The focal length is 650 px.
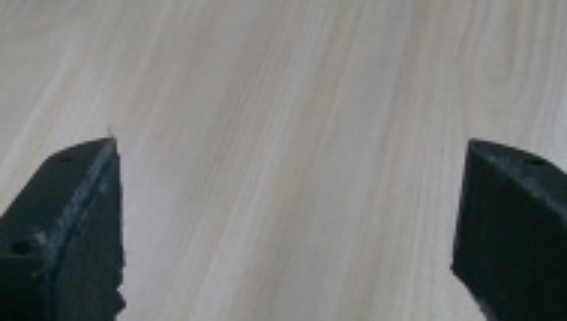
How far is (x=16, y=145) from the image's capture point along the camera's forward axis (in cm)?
22.4

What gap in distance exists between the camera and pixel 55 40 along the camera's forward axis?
24.9 centimetres

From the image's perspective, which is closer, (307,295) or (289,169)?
(307,295)

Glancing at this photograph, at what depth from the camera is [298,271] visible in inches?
7.97

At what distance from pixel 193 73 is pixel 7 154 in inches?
2.87

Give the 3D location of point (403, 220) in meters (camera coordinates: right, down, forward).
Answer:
(0.038, 0.019, 0.212)

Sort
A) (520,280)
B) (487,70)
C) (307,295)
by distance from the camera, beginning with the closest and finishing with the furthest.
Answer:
(520,280), (307,295), (487,70)

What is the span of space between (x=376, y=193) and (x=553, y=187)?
0.128 metres

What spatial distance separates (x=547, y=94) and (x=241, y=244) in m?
0.122

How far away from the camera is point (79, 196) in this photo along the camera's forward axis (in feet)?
0.278

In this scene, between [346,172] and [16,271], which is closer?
[16,271]

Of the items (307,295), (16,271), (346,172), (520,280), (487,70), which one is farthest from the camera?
(487,70)

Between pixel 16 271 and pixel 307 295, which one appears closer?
pixel 16 271

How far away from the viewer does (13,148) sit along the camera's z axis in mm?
224

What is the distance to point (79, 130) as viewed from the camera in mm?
228

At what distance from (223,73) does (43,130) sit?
69mm

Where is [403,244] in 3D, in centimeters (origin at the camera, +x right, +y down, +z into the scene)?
(3.7, 2.6, 20.8)

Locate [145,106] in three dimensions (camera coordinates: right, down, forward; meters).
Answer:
(-0.050, -0.020, 0.233)

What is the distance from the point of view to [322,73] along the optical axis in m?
0.242

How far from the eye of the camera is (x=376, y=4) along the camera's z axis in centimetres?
26.0

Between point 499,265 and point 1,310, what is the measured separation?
67 mm

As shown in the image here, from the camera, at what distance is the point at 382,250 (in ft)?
0.678

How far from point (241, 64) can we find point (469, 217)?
0.493ft
